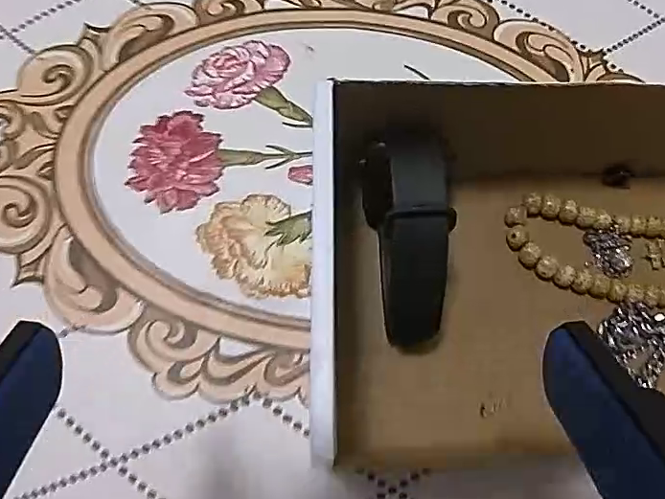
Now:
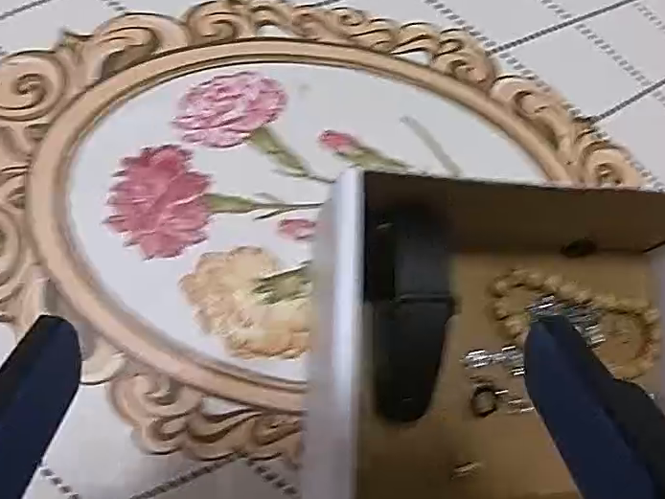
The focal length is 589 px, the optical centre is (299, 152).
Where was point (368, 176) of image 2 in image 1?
[338, 86]
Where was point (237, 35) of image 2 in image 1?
[243, 11]
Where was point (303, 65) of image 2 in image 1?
[307, 30]
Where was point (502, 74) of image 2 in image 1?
[503, 18]
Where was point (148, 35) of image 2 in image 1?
[161, 21]
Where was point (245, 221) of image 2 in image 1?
[256, 171]
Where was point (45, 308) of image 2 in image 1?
[71, 266]
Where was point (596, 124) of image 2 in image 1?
[605, 56]
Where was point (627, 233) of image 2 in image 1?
[644, 150]
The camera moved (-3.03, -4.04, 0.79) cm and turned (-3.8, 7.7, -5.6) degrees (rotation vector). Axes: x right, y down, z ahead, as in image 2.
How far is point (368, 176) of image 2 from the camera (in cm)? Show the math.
Same point in image 1: (338, 86)
Lens distortion: small
Corrected for the turn = (338, 86) rotated by (3.8, -7.7, 5.6) degrees = (267, 46)
Shift in y = 46 - 176 = -130 px
Pixels from centre = 46 - 152 = -106 px
Depth = (focal length * move down - pixels from centre * move ahead) / shift = (589 * (-4.04) - (-106) * 0.79) / (-130) = (-2379.56 - (-83.74)) / (-130) = -2295.82 / (-130) = 17.7 cm
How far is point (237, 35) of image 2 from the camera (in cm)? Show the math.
Same point in image 1: (243, 11)
Lens distortion: small
Corrected for the turn = (243, 11) rotated by (3.8, -7.7, 5.6) degrees = (177, -43)
Shift in y = -43 - 35 = -78 px
Pixels from centre = -43 - 152 = -195 px
Depth = (focal length * move down - pixels from centre * move ahead) / shift = (589 * (-4.04) - (-195) * 0.79) / (-78) = (-2379.56 - (-154.05)) / (-78) = -2225.51 / (-78) = 28.5 cm
